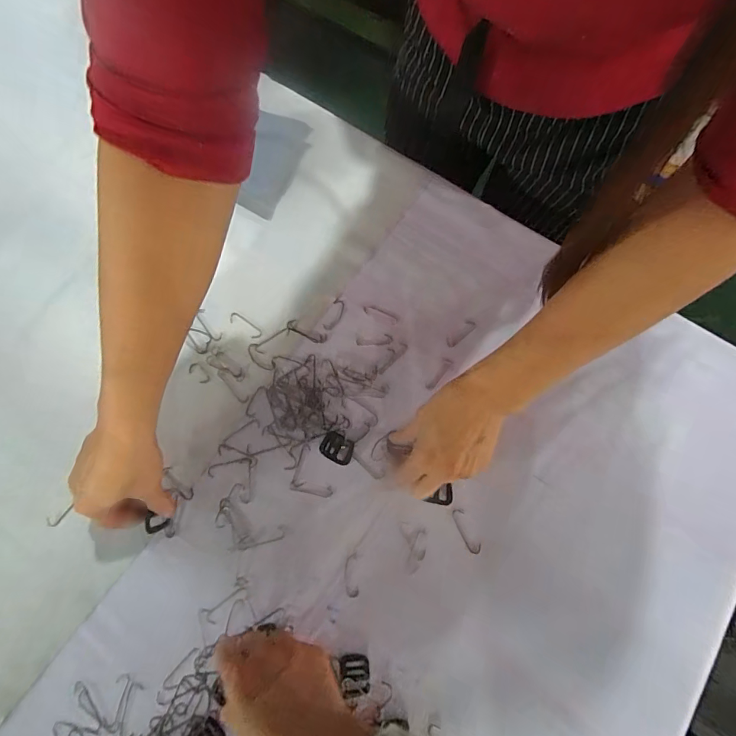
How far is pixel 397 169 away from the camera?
1.725ft

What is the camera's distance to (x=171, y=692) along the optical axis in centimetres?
36.3

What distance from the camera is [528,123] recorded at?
1.550 feet

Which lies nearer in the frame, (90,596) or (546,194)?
(90,596)

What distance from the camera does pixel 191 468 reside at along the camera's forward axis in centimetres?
41.6

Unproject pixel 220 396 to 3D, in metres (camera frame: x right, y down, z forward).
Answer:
(-0.152, 0.029, 0.440)

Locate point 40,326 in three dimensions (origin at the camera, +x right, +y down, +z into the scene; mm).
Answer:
(-354, -45, 461)

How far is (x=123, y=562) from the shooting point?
1.288ft

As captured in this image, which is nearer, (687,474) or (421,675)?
(421,675)

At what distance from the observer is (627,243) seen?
283 mm

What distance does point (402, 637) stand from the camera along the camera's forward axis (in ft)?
1.248

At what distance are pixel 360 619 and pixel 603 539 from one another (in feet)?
0.797

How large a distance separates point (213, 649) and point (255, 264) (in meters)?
0.381

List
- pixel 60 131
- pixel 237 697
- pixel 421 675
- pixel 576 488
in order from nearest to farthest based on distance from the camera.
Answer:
pixel 237 697
pixel 421 675
pixel 576 488
pixel 60 131

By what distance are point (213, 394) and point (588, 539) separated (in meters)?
0.397

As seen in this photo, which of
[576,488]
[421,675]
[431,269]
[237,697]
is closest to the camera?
[237,697]

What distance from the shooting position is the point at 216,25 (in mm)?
201

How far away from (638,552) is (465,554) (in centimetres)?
16.4

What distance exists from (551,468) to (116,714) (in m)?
0.443

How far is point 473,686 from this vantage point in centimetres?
37.0

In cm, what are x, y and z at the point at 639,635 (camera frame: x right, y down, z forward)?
(24.4, 24.0, 38.3)

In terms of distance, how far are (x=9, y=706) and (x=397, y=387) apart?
43.1 cm

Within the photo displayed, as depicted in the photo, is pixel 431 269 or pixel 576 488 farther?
pixel 431 269
